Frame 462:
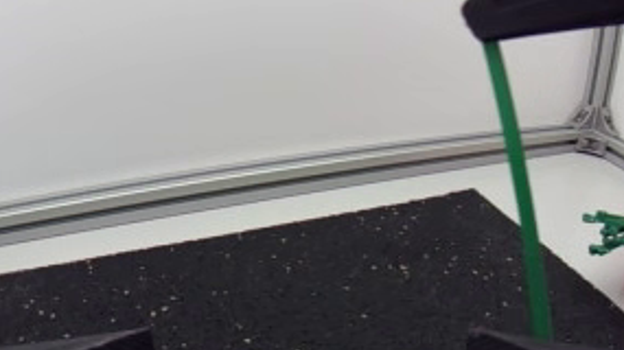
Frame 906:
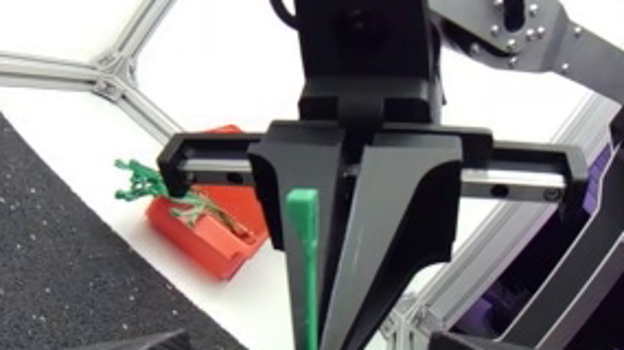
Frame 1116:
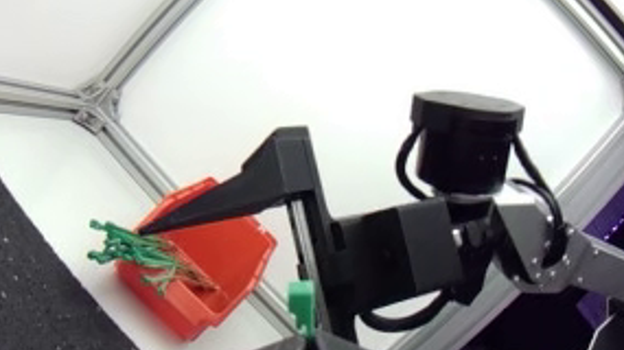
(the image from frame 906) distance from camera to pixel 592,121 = 72.7 cm
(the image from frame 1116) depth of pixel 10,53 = 60.6 cm
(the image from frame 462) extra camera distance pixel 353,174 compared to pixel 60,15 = 17.4 cm
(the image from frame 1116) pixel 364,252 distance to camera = 24.8 cm
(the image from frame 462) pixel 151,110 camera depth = 56.4 cm
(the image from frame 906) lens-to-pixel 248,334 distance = 52.6 cm
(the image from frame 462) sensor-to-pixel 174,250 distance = 48.5 cm
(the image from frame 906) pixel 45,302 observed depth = 33.7 cm
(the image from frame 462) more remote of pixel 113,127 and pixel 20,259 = Pixel 113,127
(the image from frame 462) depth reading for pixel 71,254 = 48.8 cm
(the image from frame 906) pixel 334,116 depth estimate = 17.8 cm
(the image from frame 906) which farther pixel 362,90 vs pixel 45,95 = Pixel 45,95
